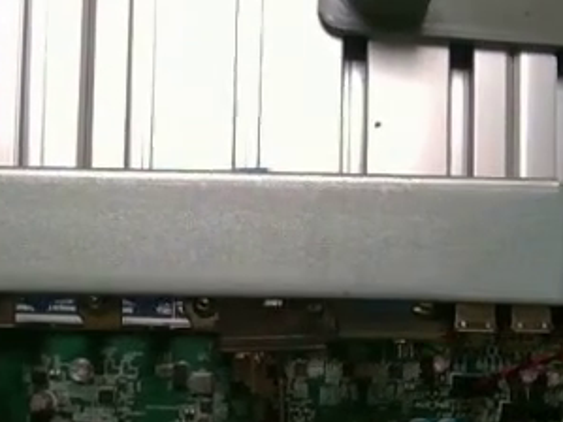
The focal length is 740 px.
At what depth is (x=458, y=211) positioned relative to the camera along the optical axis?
0.328 ft

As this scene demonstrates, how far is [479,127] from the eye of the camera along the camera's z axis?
284 millimetres

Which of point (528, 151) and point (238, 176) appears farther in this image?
point (528, 151)

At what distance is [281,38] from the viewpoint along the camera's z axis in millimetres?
283

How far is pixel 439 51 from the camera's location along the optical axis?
0.287m

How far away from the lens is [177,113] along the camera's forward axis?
0.904ft

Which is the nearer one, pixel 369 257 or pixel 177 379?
pixel 369 257

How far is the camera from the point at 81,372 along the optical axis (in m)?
0.238

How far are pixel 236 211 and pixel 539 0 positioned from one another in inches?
8.94

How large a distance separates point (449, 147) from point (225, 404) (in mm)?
126

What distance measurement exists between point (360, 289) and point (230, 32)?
0.200 metres

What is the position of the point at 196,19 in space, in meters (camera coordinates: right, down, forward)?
(-0.031, -0.069, 0.282)

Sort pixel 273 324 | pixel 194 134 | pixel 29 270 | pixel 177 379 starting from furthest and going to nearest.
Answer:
pixel 194 134 → pixel 177 379 → pixel 273 324 → pixel 29 270

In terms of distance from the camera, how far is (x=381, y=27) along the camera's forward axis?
0.930 ft

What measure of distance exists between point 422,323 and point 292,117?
0.150 m

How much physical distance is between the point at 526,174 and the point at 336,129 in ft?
0.237

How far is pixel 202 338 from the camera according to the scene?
9.59 inches

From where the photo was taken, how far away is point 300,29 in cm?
28.4

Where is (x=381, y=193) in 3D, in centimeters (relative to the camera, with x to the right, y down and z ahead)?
(1.3, -0.2, 10.0)

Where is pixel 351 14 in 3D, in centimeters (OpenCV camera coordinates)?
(2.5, -7.1, 28.3)

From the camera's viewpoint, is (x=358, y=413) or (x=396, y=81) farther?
(x=396, y=81)

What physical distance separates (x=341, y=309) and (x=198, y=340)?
115 mm

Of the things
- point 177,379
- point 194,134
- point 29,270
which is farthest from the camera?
point 194,134
